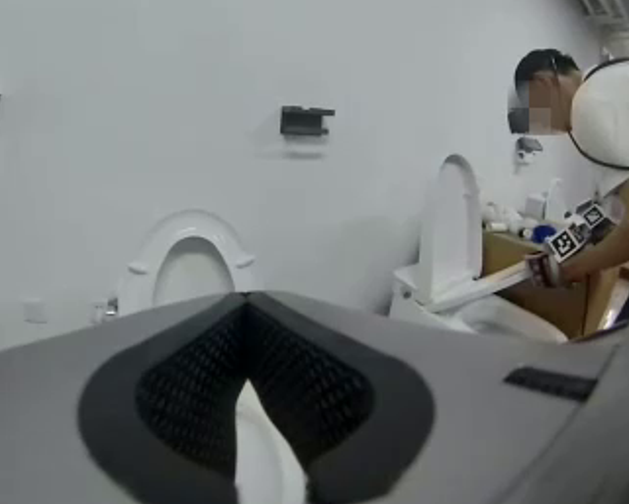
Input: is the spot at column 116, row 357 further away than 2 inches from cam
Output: yes
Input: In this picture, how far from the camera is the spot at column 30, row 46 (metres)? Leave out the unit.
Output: 0.446
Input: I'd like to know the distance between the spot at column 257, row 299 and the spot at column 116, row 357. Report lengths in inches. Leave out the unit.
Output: 2.1
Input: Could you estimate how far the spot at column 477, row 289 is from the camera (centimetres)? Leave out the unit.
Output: 125.3
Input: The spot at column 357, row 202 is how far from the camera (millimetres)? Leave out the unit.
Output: 1256
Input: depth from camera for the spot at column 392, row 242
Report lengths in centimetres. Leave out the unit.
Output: 145.0
